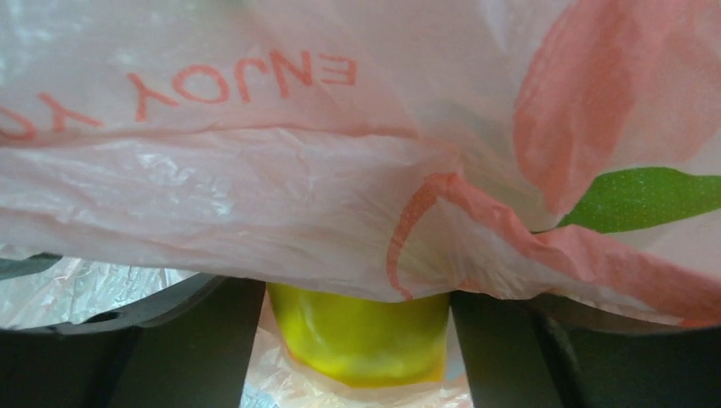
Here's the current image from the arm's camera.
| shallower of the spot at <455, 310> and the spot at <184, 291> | spot at <184, 291> |
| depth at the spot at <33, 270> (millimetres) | 147 |
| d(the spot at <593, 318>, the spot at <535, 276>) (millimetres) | 17 |
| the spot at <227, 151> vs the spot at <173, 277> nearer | spot at <227, 151> |
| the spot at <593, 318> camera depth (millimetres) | 71 |
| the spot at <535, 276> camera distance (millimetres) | 86 |
